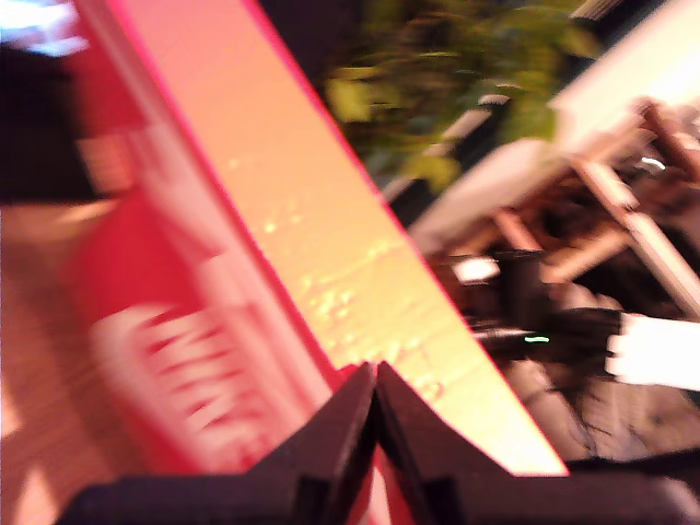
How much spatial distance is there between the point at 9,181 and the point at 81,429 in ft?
0.708

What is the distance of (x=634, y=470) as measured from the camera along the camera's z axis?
0.509 meters

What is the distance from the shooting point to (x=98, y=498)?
5.6 centimetres

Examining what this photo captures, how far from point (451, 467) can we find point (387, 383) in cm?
3.7

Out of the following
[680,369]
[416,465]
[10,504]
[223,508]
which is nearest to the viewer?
[223,508]

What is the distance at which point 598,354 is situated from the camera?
1.578 ft

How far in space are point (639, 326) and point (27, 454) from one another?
50.2 centimetres

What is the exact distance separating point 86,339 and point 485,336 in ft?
1.187

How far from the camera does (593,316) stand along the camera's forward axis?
48.2cm

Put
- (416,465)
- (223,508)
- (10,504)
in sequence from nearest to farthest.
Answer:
(223,508), (416,465), (10,504)

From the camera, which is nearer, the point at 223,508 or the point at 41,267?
the point at 223,508

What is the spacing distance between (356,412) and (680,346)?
466mm

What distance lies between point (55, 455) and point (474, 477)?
0.357m

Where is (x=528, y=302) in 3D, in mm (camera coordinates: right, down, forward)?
(170, 31, 508)

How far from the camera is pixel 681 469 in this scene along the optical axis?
48.4 cm

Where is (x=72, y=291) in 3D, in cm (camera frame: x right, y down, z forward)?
(-22.5, 1.5, 38.7)

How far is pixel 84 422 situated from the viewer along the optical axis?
1.135 feet

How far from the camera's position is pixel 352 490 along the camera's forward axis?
9.3cm

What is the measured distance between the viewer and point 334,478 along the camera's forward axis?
0.078 m

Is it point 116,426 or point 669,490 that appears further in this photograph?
point 116,426

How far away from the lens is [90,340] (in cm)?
37.8

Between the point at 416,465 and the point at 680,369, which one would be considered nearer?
the point at 416,465

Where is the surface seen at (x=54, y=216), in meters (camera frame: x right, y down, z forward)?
(-0.259, -0.048, 0.419)
